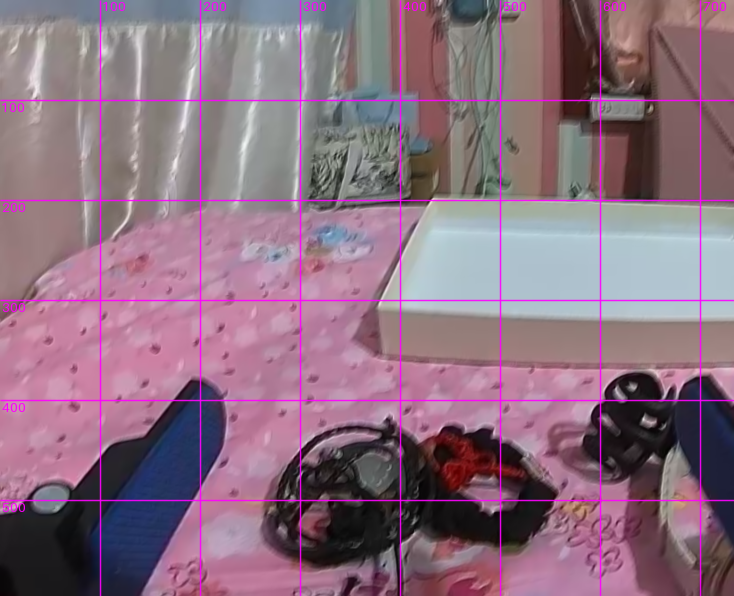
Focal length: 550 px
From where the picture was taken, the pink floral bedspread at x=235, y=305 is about thirty-nine centimetres away.
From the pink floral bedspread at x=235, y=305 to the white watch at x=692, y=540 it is thirty-two centimetres.
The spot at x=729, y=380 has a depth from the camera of twenty-seven centimetres.
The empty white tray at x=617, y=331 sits twenty-nine centimetres from the camera.
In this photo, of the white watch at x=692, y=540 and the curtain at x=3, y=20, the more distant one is the curtain.
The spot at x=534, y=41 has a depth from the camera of one hundred twenty-two centimetres.
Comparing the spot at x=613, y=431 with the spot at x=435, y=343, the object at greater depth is the spot at x=435, y=343.
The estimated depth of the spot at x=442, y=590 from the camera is eighteen centimetres.
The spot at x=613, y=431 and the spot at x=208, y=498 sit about eighteen centimetres from each other.
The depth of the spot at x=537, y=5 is one hundred eighteen centimetres.
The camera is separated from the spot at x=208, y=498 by twenty-three centimetres.
